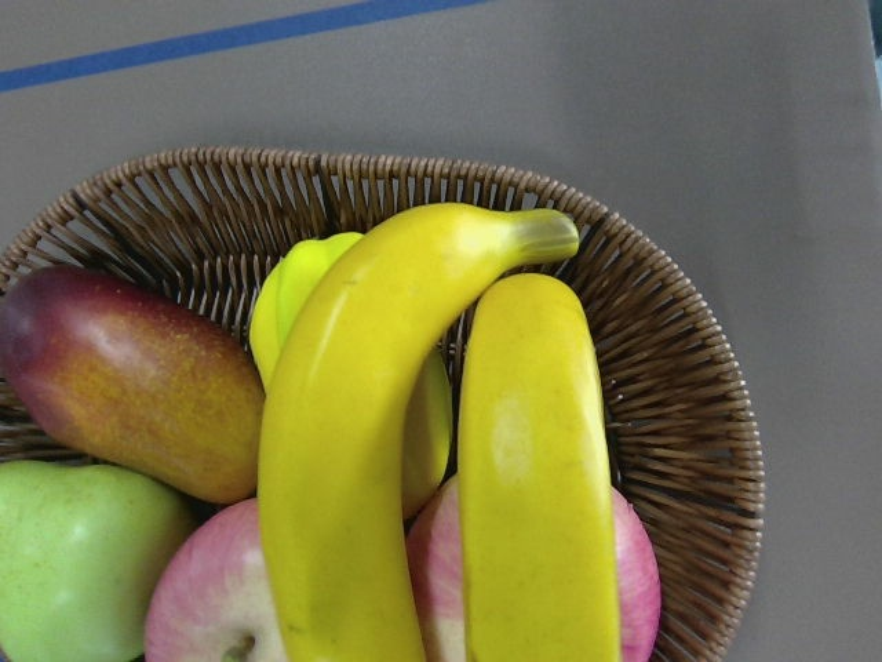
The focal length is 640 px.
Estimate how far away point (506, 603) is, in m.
0.13
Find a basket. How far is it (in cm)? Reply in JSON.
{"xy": [689, 413], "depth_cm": 22.0}
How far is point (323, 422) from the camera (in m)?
0.16
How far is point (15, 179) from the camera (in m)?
0.30
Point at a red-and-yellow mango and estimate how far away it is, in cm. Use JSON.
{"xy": [132, 386], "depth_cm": 21.6}
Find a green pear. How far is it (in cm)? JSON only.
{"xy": [69, 566], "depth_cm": 21.3}
